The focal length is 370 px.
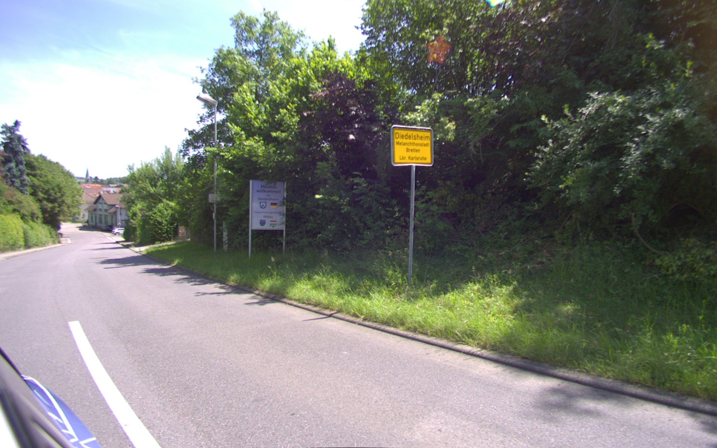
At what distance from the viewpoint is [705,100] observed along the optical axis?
16.1 ft

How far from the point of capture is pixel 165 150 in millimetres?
32243

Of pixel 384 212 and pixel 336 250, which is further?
pixel 336 250

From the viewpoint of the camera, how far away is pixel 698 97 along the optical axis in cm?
510

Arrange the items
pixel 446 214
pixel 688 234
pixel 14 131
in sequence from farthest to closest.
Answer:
pixel 14 131 → pixel 446 214 → pixel 688 234

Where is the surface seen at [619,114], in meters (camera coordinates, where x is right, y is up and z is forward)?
(4.26, 1.69, 5.96)

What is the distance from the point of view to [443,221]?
7772mm

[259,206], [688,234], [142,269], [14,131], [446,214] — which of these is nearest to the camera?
[688,234]

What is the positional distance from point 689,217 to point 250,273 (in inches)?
365

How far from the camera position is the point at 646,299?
4835 millimetres

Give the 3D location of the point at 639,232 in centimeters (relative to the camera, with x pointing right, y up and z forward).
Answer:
(470, -16, 610)

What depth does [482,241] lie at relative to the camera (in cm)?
781

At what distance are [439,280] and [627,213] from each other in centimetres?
306

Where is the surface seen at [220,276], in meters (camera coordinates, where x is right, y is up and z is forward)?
(-3.69, -1.44, 10.35)

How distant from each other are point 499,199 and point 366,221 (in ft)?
10.3

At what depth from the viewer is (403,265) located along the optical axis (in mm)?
7832

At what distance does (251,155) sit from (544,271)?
9700mm

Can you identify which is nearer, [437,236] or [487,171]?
[437,236]

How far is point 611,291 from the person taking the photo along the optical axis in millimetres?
5207

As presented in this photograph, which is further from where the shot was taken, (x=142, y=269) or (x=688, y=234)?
(x=142, y=269)

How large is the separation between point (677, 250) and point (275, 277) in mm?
7638

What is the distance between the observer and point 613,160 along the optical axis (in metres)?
5.68

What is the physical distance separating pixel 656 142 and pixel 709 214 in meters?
1.95
